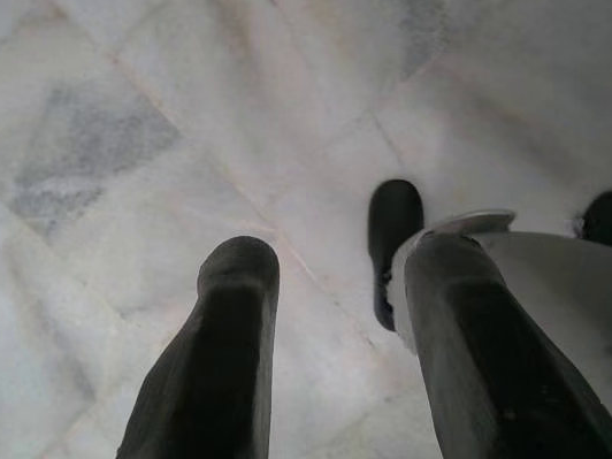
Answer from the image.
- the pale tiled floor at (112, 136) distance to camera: 0.61 metres
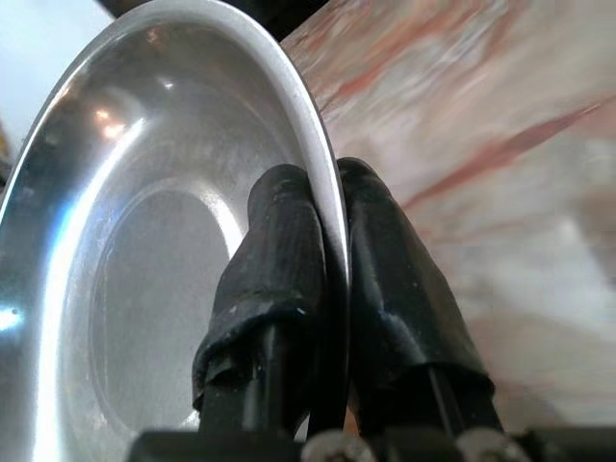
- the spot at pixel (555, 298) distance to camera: 0.15 metres
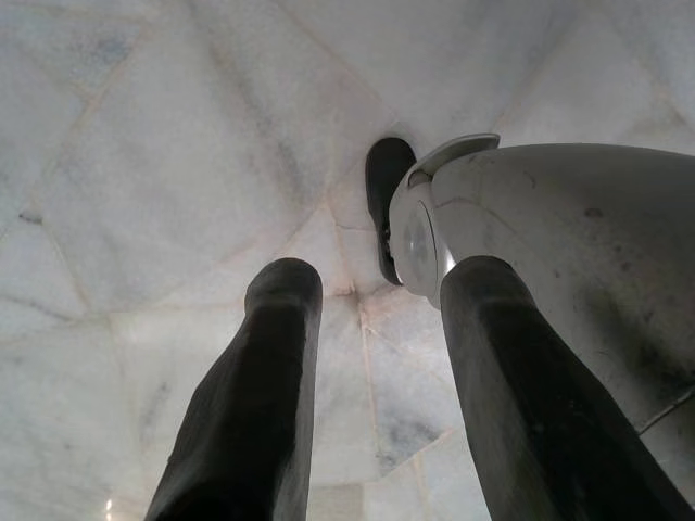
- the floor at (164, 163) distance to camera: 0.57 metres
